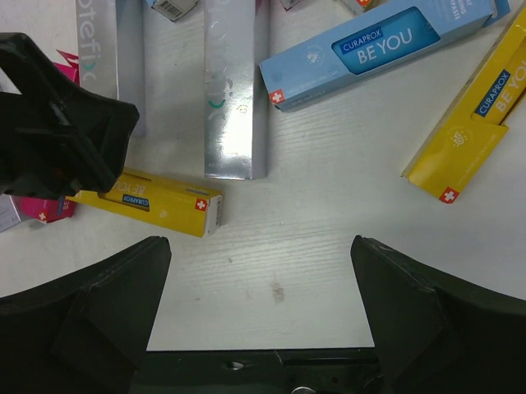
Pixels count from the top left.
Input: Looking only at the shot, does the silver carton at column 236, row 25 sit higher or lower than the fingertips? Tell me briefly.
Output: In the shot, the silver carton at column 236, row 25 appears higher than the fingertips.
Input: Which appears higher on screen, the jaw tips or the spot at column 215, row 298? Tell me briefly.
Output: In the image, the jaw tips appear higher than the spot at column 215, row 298.
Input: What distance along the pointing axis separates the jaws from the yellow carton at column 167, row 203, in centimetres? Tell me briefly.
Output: Approx. 9.9cm.
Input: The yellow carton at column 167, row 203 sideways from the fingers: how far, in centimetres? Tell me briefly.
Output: 8.1cm left to line up with the yellow carton at column 167, row 203.
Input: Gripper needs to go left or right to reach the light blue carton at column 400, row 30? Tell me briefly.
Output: For the light blue carton at column 400, row 30, it's right.
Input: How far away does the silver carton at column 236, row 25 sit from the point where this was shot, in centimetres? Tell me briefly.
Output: It's about 24.9cm away.
